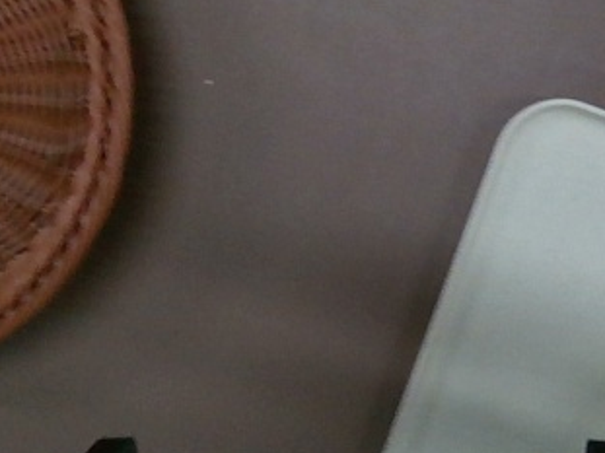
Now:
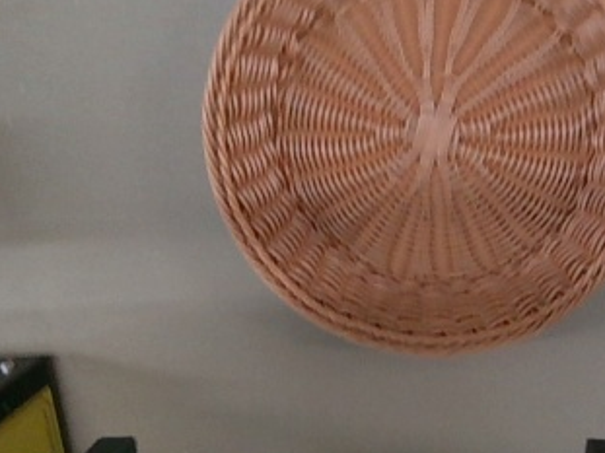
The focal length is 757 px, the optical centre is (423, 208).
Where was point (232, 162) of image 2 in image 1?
out of view
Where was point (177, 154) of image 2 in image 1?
out of view
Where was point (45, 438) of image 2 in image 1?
out of view
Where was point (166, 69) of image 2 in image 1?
out of view
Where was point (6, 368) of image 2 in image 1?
out of view
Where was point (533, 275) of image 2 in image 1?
out of view
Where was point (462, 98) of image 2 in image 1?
out of view
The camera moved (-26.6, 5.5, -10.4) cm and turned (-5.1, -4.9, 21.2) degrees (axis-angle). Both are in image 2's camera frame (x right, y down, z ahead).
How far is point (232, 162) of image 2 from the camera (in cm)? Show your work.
Same point in image 1: out of view, so can't triangulate
Depth ~ 49.6 cm
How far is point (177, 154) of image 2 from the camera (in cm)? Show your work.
Same point in image 1: out of view, so can't triangulate
Depth ~ 54.6 cm
